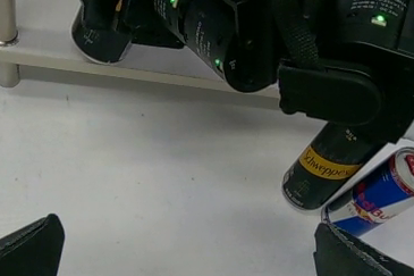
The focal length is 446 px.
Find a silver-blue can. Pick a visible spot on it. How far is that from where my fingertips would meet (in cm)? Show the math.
Where the fingertips would meet: at (187, 231), depth ~ 14.9 cm
Silver-blue can: at (386, 191), depth ~ 42.4 cm
Ahead = object depth - fingertip depth = 42.4 - 14.9 = 27.5 cm
Right of the fingertips ~ 18.0 cm
Down from the fingertips ~ -0.5 cm
Straight-line distance = sqrt(ahead**2 + right**2 + down**2) = sqrt(27.5**2 + 18.0**2 + (-0.5)**2) = 32.9 cm
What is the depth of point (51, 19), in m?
0.45
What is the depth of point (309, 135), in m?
0.58
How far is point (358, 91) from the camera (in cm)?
23.1
